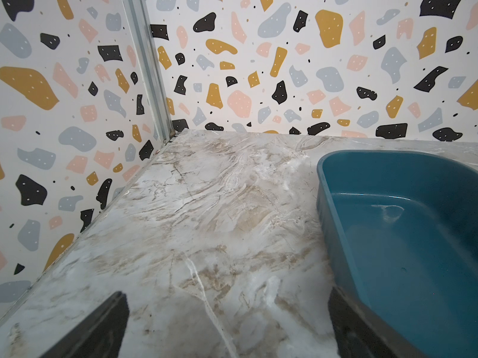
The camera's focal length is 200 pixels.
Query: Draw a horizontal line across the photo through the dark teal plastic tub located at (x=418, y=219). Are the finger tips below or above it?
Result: In the photo, the finger tips are below the dark teal plastic tub located at (x=418, y=219).
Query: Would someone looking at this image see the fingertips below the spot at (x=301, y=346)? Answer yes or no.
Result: No.
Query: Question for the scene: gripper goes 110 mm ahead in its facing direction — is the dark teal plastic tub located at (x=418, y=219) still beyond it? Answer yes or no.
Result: Yes.
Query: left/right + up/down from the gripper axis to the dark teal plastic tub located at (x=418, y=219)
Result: Shift 24.0 cm to the right and 5.8 cm down.
